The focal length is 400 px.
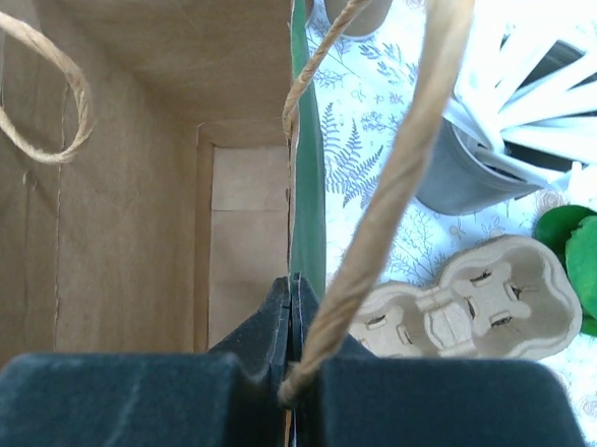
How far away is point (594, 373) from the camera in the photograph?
384mm

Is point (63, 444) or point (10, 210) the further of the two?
point (10, 210)

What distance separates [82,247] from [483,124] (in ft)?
0.837

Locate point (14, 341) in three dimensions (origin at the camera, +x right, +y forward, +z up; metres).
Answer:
(-0.116, 0.160, -0.049)

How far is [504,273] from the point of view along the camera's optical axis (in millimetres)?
375

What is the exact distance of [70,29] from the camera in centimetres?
18.7

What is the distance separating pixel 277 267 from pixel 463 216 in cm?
19.9

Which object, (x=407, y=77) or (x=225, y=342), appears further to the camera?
(x=407, y=77)

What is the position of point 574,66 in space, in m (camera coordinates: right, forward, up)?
(0.181, 0.263, 0.103)

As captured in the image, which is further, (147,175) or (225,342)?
(147,175)

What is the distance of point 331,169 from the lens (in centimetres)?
42.5

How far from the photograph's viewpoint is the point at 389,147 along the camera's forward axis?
0.423 m

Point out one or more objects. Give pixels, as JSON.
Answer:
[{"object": "twine handle", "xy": [398, 179]}]

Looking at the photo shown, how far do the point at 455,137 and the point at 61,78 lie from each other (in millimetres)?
227

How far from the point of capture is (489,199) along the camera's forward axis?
0.319 m

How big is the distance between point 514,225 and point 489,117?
176mm

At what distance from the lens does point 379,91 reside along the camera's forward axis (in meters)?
0.431

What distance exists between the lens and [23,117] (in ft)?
0.532
